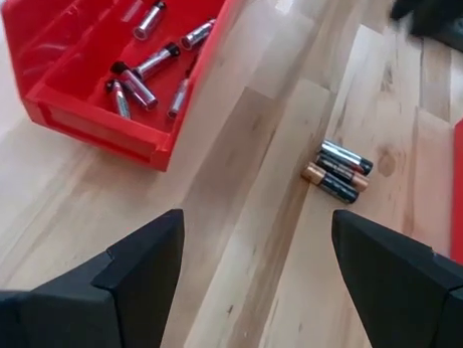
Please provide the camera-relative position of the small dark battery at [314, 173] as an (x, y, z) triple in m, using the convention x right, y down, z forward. 0.068, 0.003, 0.272
